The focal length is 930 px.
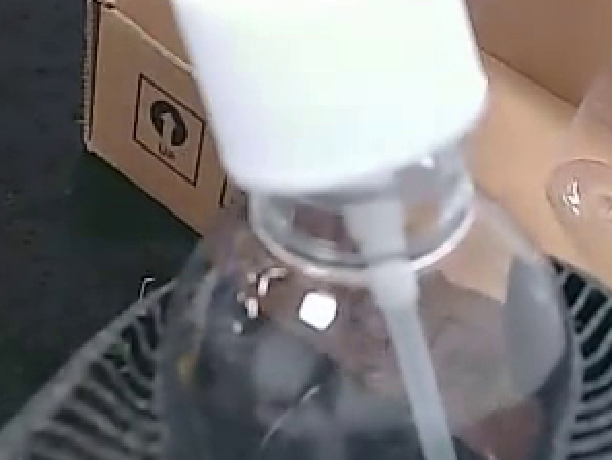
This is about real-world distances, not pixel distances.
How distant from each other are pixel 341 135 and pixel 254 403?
3.3 cm

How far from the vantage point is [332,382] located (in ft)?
0.316

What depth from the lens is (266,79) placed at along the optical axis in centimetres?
8.0

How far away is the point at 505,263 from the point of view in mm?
100

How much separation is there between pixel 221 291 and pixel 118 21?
0.141 metres

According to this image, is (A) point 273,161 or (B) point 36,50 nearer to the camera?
(A) point 273,161

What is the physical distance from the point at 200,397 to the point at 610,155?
198 millimetres

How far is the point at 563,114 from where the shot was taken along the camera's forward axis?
315 mm

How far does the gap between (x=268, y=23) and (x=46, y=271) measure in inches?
6.81

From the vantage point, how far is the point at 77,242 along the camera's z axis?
0.246 meters

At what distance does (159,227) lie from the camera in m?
0.253

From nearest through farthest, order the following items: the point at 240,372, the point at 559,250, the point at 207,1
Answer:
1. the point at 207,1
2. the point at 240,372
3. the point at 559,250

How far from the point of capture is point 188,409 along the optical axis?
0.345 ft

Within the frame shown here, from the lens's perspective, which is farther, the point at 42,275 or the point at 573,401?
the point at 42,275

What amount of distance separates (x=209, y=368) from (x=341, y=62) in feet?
0.129

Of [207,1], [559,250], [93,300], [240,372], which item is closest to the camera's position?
[207,1]

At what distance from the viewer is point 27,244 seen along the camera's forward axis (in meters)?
0.243

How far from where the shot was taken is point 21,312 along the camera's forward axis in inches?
9.04

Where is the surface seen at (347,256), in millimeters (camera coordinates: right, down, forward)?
(4, 3, 92)

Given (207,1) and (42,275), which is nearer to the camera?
(207,1)

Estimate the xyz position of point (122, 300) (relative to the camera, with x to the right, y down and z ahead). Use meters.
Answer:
(-0.044, 0.017, 0.236)

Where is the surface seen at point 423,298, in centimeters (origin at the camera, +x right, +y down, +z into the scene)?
(1.2, 0.7, 9.4)
